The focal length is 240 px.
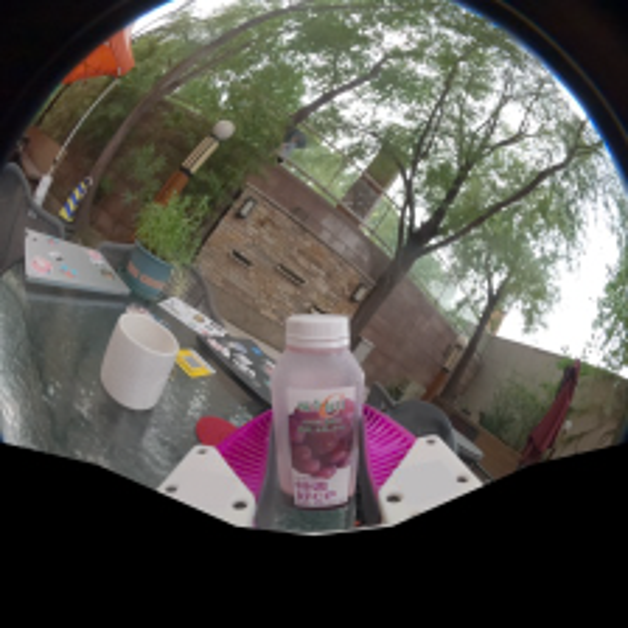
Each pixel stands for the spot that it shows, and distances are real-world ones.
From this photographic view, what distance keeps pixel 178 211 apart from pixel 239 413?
0.504 metres

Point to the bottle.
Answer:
(321, 410)

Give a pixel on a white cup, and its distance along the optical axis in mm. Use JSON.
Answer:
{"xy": [138, 357], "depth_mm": 206}

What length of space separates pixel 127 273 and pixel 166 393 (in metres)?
0.392

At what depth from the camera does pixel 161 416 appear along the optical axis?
25.0 cm

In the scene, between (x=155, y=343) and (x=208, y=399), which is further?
(x=208, y=399)

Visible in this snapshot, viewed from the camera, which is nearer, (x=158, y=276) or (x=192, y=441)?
(x=192, y=441)

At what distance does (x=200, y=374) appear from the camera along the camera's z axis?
0.418 meters

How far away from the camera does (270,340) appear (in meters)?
3.651

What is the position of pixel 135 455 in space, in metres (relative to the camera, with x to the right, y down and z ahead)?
(-0.185, 0.147, 0.163)

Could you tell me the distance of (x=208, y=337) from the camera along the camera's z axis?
55.7 cm

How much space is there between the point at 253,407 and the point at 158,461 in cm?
26.4

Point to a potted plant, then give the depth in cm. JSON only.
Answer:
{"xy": [161, 236], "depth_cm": 49.4}

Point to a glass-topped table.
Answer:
(63, 360)

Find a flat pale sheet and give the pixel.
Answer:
(68, 264)

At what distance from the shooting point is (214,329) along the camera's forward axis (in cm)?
67.6

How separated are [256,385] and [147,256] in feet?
1.314

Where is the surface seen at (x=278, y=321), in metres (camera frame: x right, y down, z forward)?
(-0.549, 0.125, 3.648)

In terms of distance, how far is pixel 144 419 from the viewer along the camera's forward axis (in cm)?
22.1

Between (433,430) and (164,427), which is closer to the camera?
(164,427)

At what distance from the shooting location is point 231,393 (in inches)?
17.10

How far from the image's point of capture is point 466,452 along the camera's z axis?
1190 millimetres
